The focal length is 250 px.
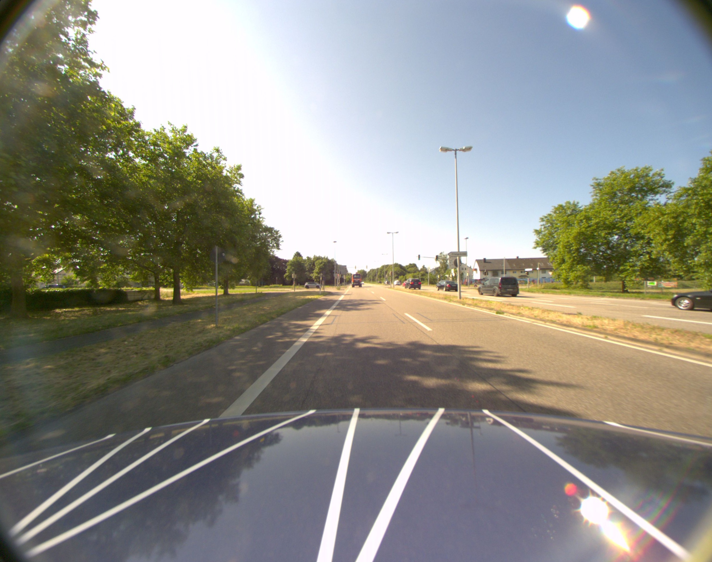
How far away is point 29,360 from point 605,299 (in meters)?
31.5

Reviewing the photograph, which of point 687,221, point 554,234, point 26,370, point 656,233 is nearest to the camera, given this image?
point 26,370

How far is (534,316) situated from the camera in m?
9.48

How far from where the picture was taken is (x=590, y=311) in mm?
11867

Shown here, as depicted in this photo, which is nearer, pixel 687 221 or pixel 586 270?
pixel 687 221

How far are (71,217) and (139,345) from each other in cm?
1037

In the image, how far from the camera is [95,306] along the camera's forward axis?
76.8 feet

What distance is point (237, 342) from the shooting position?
743 centimetres

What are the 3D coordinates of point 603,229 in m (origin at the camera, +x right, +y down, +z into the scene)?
(31.19, -6.88, 31.72)

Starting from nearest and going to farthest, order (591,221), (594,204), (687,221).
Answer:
1. (687,221)
2. (591,221)
3. (594,204)

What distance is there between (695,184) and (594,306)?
2035 centimetres

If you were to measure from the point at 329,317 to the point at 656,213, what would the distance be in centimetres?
3294

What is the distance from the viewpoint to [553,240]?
1596 inches

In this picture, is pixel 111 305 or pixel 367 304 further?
pixel 111 305

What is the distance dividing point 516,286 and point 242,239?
71.7 feet

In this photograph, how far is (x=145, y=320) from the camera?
40.2ft

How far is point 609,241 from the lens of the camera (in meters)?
32.6

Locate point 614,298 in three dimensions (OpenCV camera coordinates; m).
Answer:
(21.39, 1.23, 20.76)

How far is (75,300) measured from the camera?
2233 centimetres

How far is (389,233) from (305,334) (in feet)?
132

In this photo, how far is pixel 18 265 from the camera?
947cm

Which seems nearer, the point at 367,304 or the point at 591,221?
the point at 367,304

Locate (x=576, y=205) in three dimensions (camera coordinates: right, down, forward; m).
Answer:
(30.71, -11.01, 35.02)
